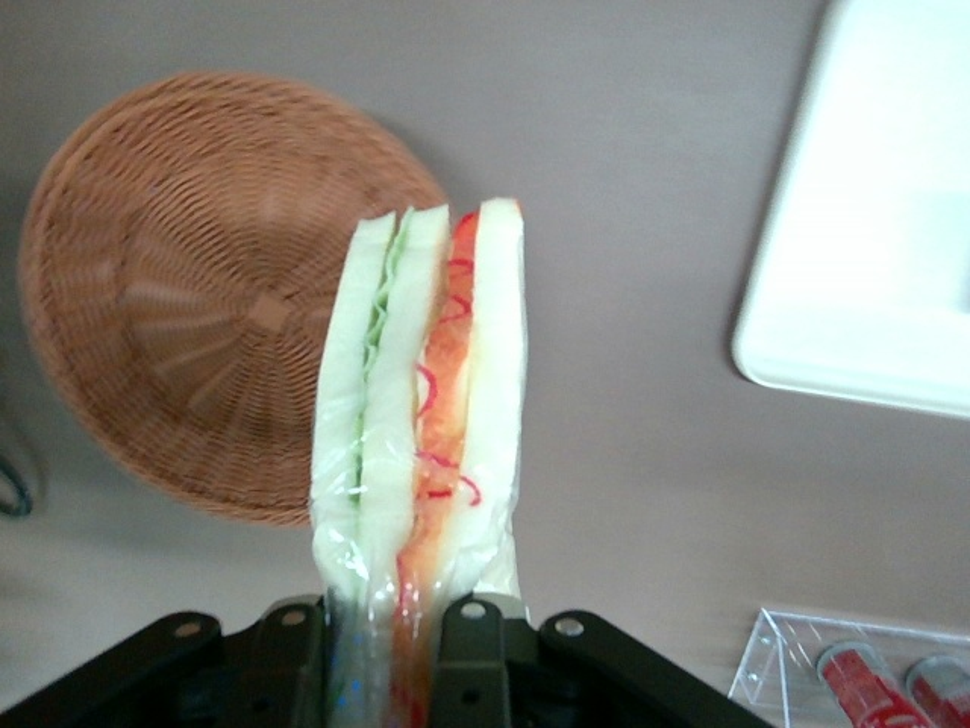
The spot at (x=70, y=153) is 54 millimetres above the table.
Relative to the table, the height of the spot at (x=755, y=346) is 0 millimetres.
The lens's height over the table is 413 millimetres.
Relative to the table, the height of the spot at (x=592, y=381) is 0 millimetres.
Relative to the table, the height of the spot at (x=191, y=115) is 44 millimetres.
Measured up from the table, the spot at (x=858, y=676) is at 33 millimetres.
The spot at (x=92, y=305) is 30 millimetres above the table.
